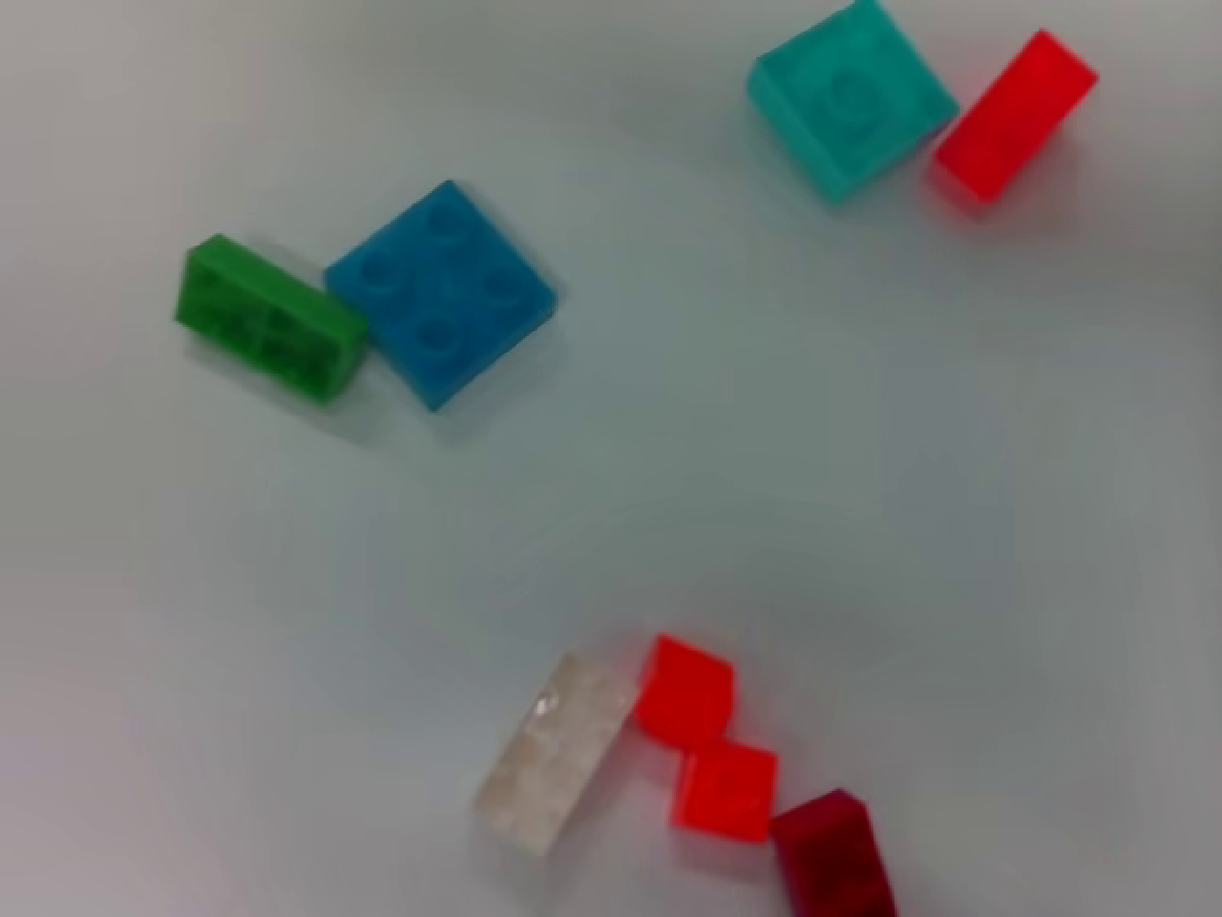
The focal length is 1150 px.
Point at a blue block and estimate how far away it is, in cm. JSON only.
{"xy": [447, 297], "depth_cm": 21.5}
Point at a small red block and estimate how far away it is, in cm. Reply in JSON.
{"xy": [728, 782], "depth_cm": 20.0}
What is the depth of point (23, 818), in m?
0.191
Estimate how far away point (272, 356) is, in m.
0.211
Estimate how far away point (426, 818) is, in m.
0.200
